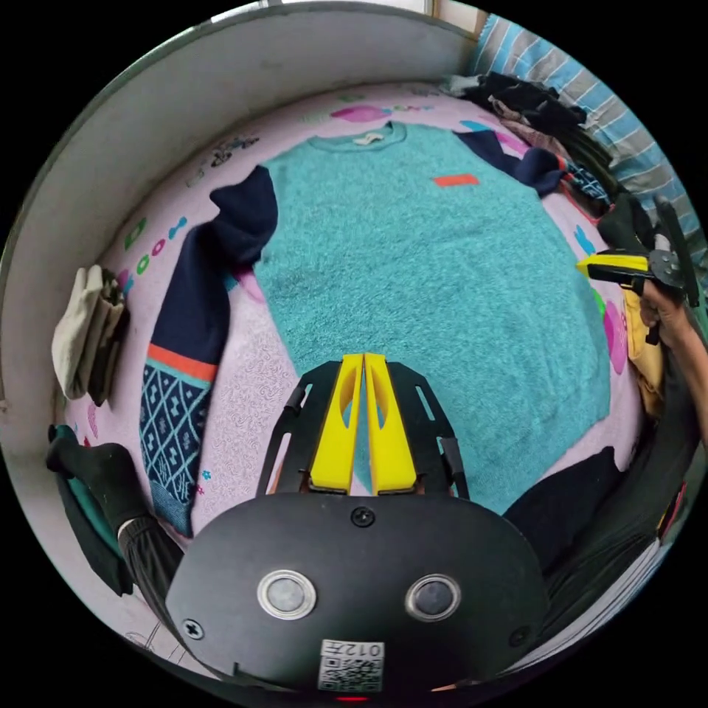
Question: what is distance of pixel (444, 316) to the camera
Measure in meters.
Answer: 0.204 meters

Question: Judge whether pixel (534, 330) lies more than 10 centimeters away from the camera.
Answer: yes

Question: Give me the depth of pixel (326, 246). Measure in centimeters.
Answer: 21.7 centimeters

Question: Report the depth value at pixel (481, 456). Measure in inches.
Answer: 7.3 inches

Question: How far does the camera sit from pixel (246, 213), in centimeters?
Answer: 20.6 centimeters

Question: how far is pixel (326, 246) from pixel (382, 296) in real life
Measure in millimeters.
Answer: 89 millimeters

